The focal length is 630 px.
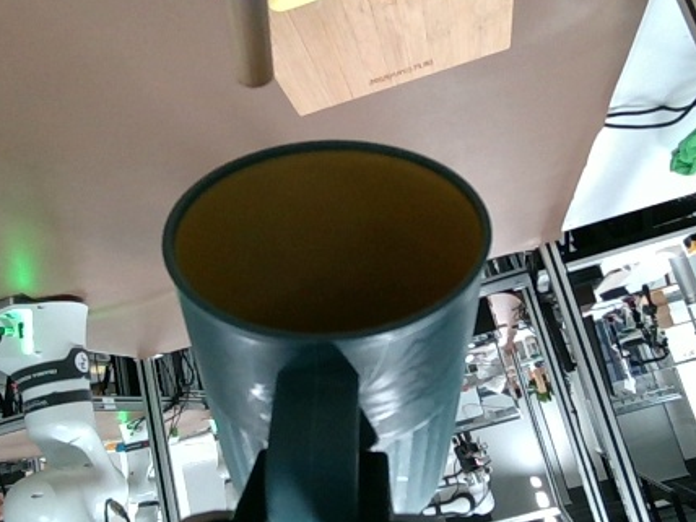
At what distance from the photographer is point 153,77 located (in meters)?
0.592

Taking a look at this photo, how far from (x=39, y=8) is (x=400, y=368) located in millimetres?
468

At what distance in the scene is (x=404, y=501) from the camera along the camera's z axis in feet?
0.576

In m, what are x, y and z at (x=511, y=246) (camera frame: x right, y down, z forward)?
(0.420, -0.037, 1.611)

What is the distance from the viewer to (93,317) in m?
1.294

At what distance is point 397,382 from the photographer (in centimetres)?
14.5

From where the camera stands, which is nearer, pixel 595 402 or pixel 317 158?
pixel 317 158

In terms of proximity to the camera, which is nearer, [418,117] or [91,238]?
[418,117]

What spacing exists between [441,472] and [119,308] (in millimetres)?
1197

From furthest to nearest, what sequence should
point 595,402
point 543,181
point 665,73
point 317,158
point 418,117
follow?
1. point 595,402
2. point 543,181
3. point 665,73
4. point 418,117
5. point 317,158

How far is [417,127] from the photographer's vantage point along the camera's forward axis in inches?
32.55

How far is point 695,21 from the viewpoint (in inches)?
18.83

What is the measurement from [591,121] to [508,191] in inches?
10.04

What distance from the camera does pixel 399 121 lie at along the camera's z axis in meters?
0.800

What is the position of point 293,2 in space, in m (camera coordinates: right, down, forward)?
(-0.043, -0.207, 0.508)

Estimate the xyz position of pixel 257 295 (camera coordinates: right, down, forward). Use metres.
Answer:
(-0.028, 0.011, 0.195)

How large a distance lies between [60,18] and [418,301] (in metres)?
0.431

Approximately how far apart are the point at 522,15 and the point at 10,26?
46.3 cm

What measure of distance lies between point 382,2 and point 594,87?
16.44 inches

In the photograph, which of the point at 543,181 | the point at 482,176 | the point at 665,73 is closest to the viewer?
the point at 665,73

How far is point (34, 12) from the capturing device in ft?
1.579

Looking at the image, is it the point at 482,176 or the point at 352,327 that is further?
the point at 482,176

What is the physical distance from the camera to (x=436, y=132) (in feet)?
2.814
